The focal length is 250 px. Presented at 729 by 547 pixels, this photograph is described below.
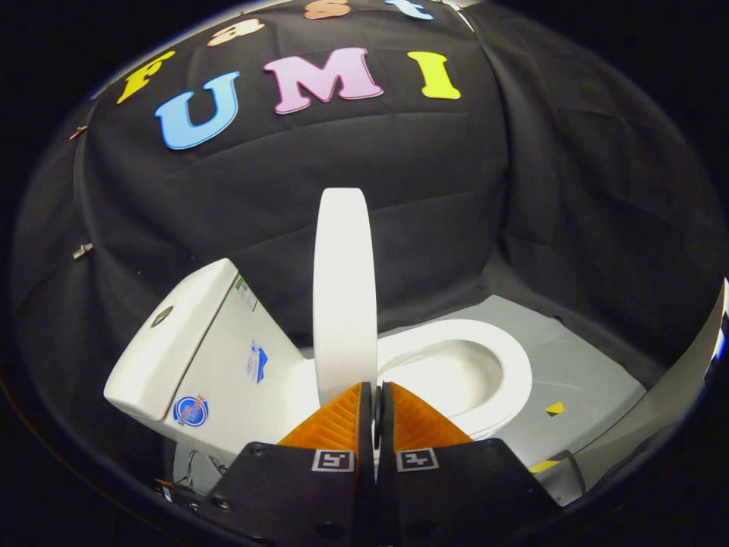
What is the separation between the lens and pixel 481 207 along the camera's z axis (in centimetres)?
95.7

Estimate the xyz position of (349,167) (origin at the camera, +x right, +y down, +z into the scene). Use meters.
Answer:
(-0.051, -0.394, 0.740)

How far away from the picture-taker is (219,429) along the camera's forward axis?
21.2 centimetres

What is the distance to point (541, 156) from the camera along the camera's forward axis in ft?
2.323

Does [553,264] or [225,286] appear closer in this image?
[225,286]

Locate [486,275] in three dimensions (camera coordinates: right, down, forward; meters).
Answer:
(0.649, 0.006, 1.218)

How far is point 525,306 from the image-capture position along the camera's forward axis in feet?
3.487

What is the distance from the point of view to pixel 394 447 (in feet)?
0.238

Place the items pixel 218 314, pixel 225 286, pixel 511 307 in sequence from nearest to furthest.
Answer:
pixel 218 314, pixel 225 286, pixel 511 307

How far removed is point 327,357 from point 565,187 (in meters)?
1.071

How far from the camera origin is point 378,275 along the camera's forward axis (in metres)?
0.981

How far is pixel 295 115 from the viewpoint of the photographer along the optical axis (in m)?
0.607

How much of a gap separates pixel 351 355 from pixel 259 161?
76.4 cm

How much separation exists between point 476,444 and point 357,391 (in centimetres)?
7.7

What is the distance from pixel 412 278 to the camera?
1.042 metres

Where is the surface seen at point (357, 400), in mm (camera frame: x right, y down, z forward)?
(-5, 76, 115)

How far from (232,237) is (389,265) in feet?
1.966

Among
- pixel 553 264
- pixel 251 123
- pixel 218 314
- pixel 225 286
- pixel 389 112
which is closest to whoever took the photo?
pixel 218 314

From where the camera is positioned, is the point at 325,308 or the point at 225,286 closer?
the point at 325,308

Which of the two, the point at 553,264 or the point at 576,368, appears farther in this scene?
the point at 553,264

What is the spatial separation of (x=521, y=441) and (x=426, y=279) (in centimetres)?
87.6

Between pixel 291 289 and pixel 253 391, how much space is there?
0.632 m

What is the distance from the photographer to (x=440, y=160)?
798 millimetres
